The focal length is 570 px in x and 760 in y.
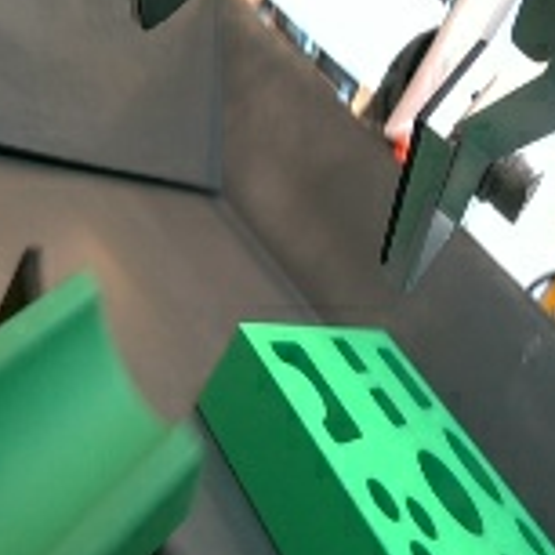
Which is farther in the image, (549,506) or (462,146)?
(549,506)

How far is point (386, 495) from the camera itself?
0.328m

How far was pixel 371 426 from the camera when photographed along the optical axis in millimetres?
371

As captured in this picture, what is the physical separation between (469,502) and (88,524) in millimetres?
328

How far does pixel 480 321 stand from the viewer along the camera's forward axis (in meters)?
0.555

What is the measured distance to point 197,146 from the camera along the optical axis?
60.7cm

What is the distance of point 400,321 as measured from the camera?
0.578m

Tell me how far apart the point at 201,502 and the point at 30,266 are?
0.147m

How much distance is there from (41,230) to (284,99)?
0.343 m

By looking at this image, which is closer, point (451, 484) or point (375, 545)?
point (375, 545)

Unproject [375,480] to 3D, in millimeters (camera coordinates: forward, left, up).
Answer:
(328, -54, -85)

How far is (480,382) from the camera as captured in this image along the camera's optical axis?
551mm

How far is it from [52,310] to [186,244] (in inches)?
13.23

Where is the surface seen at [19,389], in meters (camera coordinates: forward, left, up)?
(0.158, 0.073, -0.024)

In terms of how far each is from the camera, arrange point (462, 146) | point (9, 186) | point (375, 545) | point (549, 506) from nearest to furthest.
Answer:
point (462, 146) → point (375, 545) → point (9, 186) → point (549, 506)

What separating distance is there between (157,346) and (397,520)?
6.43 inches

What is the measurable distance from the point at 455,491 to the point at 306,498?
0.152 metres

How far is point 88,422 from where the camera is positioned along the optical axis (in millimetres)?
168

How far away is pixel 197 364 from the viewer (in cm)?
38.6

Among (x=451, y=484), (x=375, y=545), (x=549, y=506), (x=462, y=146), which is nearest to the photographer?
(x=462, y=146)

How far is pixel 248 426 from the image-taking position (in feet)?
1.090

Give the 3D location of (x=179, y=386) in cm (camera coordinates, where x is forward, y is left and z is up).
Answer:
(35.4, 6.1, -5.0)

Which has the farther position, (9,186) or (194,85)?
(194,85)
